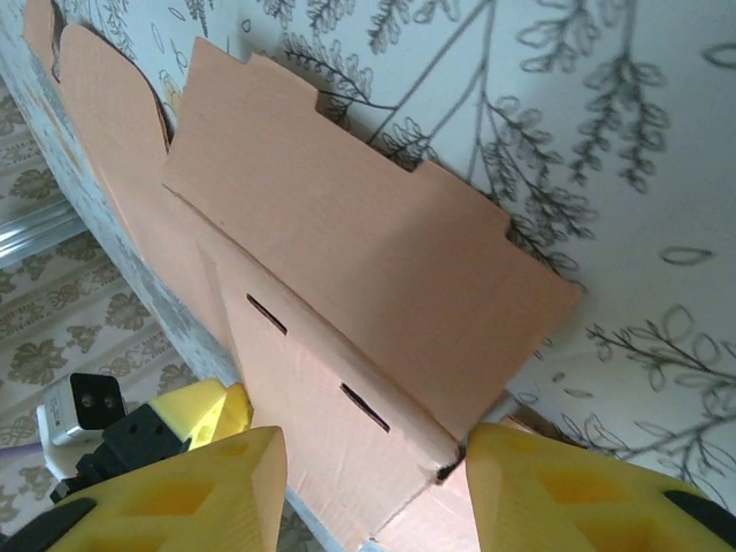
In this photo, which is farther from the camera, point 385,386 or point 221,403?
point 221,403

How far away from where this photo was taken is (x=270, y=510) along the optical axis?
0.082 meters

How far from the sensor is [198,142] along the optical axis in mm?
119

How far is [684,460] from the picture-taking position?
0.247 feet

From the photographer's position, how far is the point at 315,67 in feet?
0.301

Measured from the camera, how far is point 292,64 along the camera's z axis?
97 millimetres

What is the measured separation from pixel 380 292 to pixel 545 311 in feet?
0.112

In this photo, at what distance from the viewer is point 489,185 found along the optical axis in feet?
0.247

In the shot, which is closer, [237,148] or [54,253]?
[237,148]

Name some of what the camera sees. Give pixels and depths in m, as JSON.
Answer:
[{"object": "raised panel", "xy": [380, 286], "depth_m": 0.096}]

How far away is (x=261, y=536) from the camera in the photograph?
0.247 feet

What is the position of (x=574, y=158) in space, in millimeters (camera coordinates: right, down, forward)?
(28, -16, 62)

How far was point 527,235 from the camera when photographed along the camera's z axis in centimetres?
7.5

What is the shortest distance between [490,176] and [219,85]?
7.4cm

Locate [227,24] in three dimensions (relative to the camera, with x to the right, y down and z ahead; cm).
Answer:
(-3.5, -6.1, 10.7)

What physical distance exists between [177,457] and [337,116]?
7.3 centimetres

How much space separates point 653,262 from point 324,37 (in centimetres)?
6.9

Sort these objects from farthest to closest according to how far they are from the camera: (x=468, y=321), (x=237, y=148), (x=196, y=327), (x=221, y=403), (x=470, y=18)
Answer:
(x=196, y=327), (x=221, y=403), (x=237, y=148), (x=468, y=321), (x=470, y=18)
